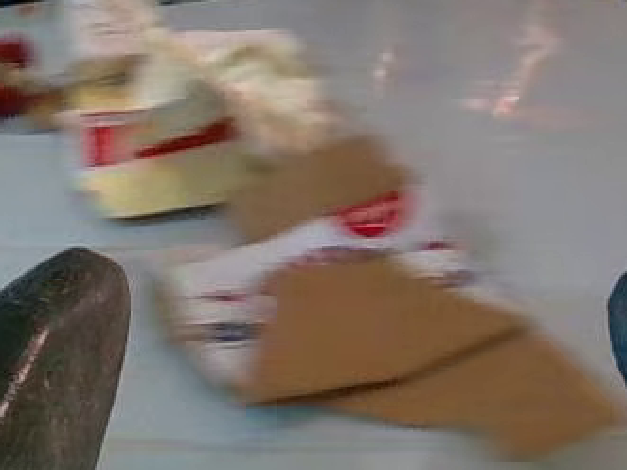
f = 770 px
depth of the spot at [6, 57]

0.45 m or so.

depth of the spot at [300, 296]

0.28 m or so.

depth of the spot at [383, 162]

0.34 m or so.

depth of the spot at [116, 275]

0.10 m or so.

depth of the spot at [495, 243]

0.34 m or so.

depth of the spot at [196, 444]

0.23 m or so.

